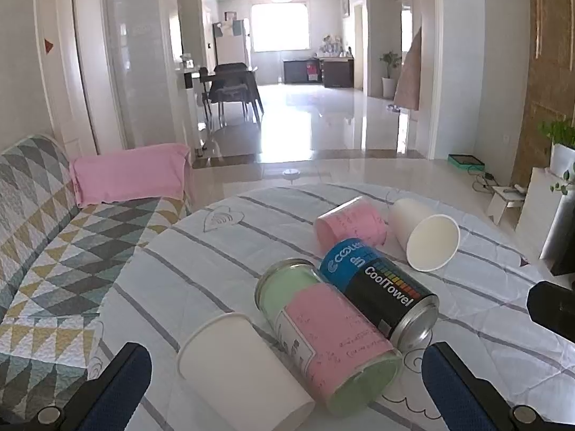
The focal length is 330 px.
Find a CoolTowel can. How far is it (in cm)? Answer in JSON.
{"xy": [393, 300], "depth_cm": 25.5}
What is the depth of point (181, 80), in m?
2.422
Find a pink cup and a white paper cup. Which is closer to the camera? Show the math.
Pink cup: pixel (358, 218), depth ≈ 37.1 cm
White paper cup: pixel (225, 360), depth ≈ 21.0 cm
Comparison: 21.0 < 37.1
Closer to the camera: white paper cup
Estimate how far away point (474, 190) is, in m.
2.168
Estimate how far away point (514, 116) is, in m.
1.906
